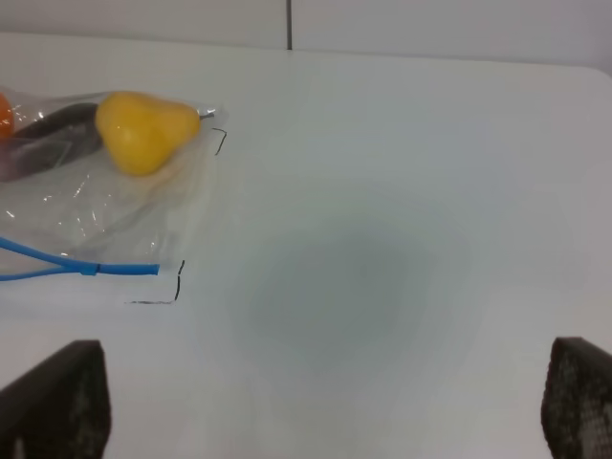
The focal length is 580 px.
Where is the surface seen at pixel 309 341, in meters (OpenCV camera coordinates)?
(0.001, 0.083, 0.434)

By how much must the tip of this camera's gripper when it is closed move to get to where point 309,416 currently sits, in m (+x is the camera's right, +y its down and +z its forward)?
(-0.002, 0.096, 0.276)

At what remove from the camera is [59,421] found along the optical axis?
3.84 inches

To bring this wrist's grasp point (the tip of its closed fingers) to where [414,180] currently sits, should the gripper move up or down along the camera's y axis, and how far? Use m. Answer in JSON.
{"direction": "up", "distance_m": 0.077}

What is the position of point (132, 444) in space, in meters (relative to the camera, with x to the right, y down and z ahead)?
(-0.115, 0.140, 0.385)

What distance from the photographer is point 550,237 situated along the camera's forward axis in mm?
501

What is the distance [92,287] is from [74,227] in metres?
0.07

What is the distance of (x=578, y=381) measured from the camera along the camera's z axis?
0.10 m

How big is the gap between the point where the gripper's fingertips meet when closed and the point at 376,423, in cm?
29.4

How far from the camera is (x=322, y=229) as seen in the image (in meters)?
0.51

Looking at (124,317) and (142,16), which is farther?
(142,16)

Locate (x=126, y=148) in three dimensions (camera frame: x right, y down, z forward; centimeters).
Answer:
(-15.8, -7.1, 51.0)

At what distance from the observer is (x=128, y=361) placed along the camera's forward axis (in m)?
0.42

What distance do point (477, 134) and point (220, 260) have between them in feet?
0.96

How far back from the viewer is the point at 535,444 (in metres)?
0.38

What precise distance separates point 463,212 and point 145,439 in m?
0.32

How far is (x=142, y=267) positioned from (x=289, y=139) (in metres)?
0.22

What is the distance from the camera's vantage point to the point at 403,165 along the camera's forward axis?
0.56m

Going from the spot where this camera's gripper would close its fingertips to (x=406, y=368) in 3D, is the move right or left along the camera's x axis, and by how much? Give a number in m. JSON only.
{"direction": "right", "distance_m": 0.068}

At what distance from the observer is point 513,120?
0.60m

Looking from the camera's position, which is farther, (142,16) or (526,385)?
(142,16)

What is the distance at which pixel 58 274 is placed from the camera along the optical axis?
1.554ft

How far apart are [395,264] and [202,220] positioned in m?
0.17

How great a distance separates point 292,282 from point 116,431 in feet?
0.55

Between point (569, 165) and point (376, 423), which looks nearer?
point (376, 423)
